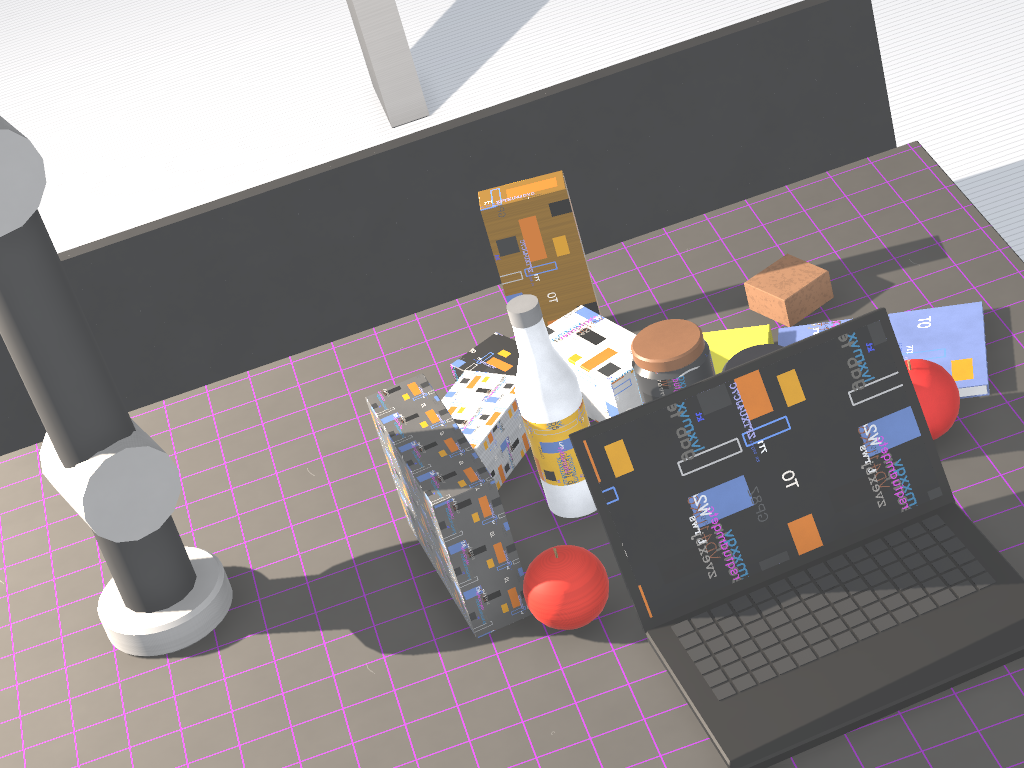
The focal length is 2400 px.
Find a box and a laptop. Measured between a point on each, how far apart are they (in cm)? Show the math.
Box: pixel (538, 244), depth ≈ 247.0 cm
Laptop: pixel (800, 545), depth ≈ 214.6 cm
Gap across the image ≈ 36.9 cm
Depth gap = 247.0 - 214.6 = 32.4 cm
Straight-line distance = √(gap across the image² + depth gap²) = √(36.9² + 32.4²) = 49.1 cm
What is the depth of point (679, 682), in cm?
206.3
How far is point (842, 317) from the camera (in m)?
2.465
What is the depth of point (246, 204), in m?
2.687
